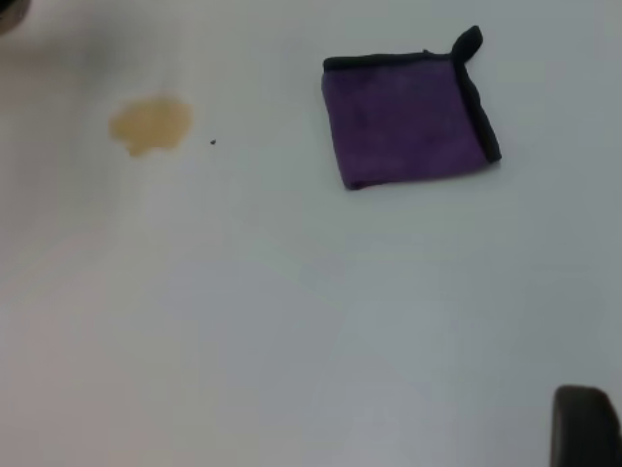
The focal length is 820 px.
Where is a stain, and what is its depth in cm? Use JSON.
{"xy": [149, 126], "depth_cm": 59.3}
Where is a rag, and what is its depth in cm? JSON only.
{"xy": [404, 126], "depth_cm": 58.9}
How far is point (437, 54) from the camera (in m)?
0.631
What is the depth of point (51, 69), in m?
0.620
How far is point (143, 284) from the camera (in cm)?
52.7
